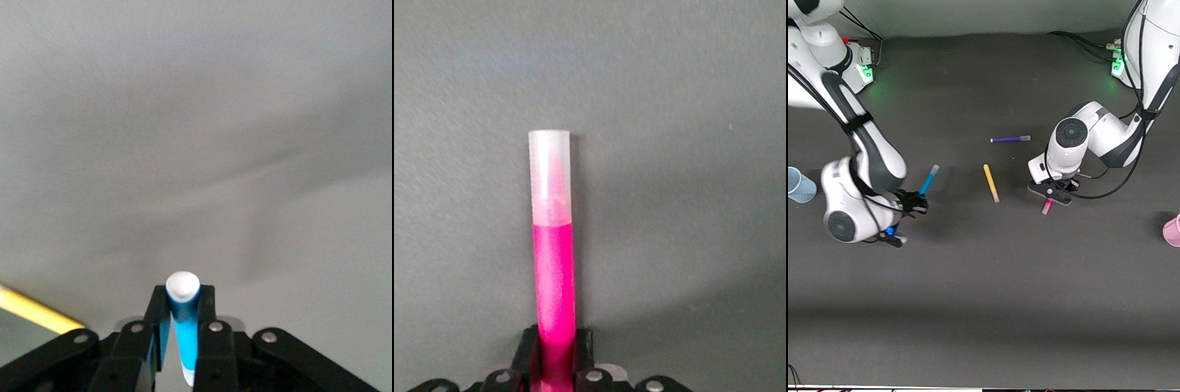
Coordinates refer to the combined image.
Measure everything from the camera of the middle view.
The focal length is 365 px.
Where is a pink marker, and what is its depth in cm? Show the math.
Position in the image: (552, 282)
Opposite edges: (535, 289), (574, 287)
Size in the image = sqrt((574 - 535)^2 + (289 - 287)^2) = 39 px
True size: about 1.6 cm
Distance = focal length * true size / size in the image = 365 * 1.6 / 39 = 15.0 cm
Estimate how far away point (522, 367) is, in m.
0.13
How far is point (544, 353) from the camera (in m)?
0.14
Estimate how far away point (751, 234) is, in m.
0.15
